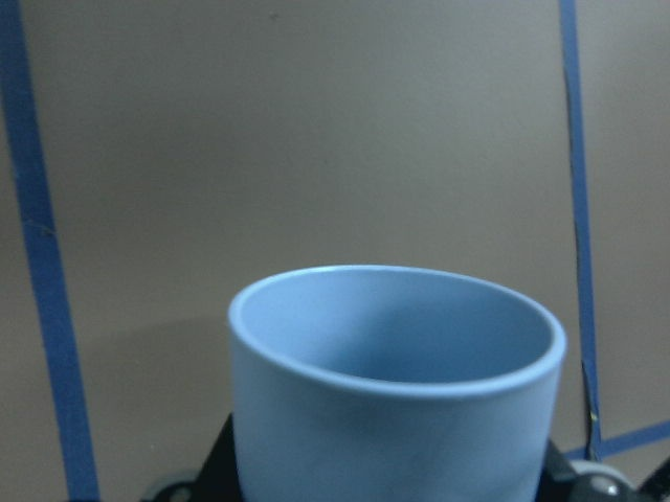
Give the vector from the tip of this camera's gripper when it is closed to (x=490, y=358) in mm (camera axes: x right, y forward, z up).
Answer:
(41, 8, 21)

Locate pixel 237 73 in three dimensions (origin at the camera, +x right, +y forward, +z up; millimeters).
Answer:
(-40, 195, 72)

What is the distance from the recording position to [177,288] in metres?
0.190

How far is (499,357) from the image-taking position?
174mm

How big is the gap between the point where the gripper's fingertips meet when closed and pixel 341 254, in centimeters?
7.9

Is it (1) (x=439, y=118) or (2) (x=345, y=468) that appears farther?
(1) (x=439, y=118)

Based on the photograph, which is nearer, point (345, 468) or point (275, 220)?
point (345, 468)

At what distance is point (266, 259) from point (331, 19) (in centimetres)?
10.6

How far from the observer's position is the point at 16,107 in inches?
6.64

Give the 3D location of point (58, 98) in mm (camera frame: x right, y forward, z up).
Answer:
(-99, 173, 55)

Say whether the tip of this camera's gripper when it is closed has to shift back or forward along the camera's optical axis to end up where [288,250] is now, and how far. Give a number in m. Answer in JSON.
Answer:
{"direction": "forward", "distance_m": 0.045}

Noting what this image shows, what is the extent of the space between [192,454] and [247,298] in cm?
8.0

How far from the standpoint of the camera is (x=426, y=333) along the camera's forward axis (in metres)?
0.166

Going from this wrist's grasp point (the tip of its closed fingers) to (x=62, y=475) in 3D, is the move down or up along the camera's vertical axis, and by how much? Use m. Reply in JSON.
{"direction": "down", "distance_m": 0.025}

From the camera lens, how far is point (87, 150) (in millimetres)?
177

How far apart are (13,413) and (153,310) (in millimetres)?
59

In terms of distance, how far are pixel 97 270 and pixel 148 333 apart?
0.030 meters

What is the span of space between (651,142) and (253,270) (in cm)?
23.8

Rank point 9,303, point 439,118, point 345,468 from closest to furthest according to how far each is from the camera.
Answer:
point 345,468 < point 9,303 < point 439,118

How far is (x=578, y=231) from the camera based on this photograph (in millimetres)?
260

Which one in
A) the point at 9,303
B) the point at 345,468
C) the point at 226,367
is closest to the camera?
the point at 345,468

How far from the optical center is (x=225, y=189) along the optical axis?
0.195 m

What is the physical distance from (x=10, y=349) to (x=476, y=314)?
0.166 meters

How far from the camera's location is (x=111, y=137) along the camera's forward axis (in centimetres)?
18.0

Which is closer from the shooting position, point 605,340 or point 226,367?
point 226,367

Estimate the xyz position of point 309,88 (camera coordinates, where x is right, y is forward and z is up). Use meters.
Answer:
(-0.011, 0.205, 0.070)

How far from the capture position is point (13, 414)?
0.173 m
